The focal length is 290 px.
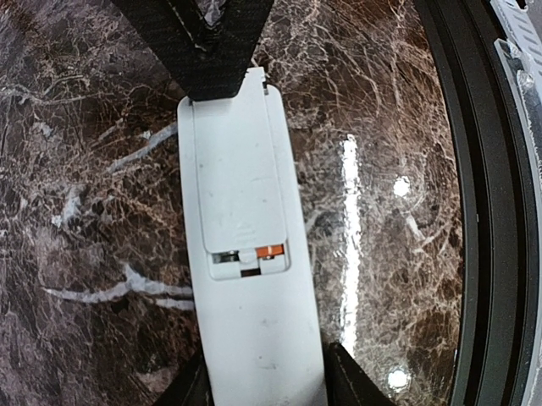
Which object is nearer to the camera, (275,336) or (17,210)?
(275,336)

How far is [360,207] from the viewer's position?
107mm

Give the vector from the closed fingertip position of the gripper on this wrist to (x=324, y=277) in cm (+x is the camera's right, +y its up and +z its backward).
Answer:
(2.0, 2.7, -1.0)

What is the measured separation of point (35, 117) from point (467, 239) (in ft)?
0.702

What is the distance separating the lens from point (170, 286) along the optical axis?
100 mm

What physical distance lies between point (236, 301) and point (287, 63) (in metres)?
0.099

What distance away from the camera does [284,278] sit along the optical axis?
0.264 ft

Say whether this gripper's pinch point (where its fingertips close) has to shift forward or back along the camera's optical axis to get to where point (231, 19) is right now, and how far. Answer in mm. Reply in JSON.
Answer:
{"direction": "back", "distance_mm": 31}

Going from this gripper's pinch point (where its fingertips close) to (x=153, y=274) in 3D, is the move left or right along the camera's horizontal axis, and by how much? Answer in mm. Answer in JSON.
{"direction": "left", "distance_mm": 43}

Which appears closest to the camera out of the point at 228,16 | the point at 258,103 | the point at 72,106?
the point at 228,16

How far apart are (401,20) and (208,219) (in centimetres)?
14.6

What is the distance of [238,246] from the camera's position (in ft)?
0.267

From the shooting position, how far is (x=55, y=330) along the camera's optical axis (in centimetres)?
9.5

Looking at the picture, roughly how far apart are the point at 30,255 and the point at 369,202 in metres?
0.148

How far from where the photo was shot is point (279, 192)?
0.275ft

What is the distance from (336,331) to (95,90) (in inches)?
5.82

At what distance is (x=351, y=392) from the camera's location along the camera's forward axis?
64mm

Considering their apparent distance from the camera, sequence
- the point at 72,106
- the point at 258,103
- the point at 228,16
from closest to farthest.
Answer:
the point at 228,16 < the point at 258,103 < the point at 72,106

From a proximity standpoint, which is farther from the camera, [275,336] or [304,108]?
[304,108]

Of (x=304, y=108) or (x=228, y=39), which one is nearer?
(x=228, y=39)

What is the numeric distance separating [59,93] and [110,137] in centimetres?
4.7

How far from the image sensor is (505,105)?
0.118 m

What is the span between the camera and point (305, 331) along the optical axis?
78mm

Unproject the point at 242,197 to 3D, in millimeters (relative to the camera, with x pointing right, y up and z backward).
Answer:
(-6, 2, -84)

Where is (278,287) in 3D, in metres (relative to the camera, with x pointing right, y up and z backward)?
(0.004, -0.023, -0.080)

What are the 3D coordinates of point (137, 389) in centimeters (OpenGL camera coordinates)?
(-5.0, -7.4, -9.2)

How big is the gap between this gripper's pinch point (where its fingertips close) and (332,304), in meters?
0.029
